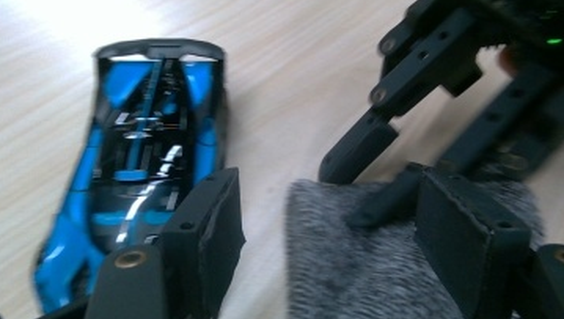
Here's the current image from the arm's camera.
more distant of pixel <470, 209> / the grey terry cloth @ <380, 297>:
The grey terry cloth @ <380, 297>.
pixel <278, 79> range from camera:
23 cm.
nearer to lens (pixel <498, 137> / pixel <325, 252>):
Pixel <498, 137>.
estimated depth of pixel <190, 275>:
7 cm.
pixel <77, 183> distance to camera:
15 cm.
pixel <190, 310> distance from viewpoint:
7 cm.
